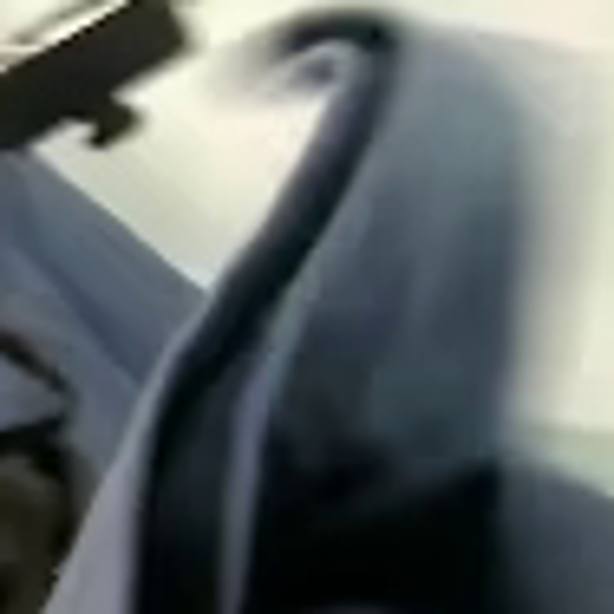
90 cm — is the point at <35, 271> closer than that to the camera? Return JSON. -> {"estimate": true}
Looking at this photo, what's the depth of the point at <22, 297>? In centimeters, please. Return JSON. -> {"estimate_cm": 46.8}
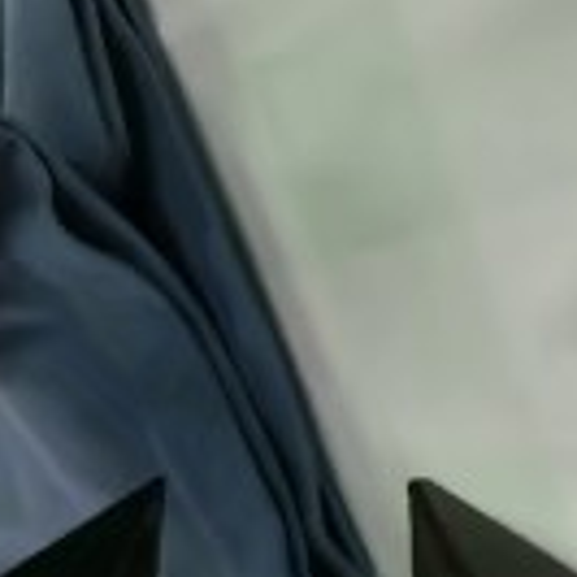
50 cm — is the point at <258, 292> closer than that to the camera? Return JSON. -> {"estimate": true}
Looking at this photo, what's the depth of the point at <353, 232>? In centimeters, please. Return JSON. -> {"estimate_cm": 20.1}
